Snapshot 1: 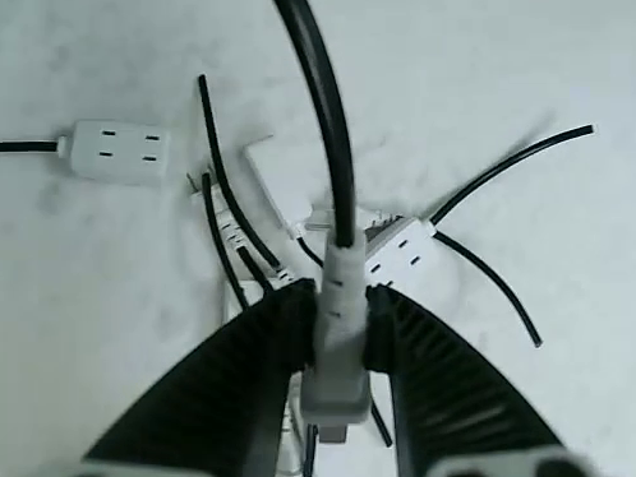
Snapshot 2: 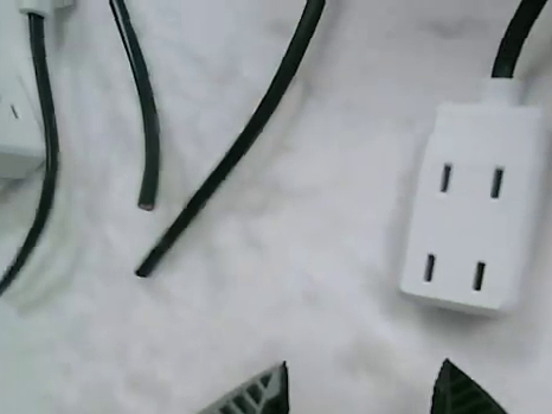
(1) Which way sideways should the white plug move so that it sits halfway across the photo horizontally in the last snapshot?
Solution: left
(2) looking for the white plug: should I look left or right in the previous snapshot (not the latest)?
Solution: left
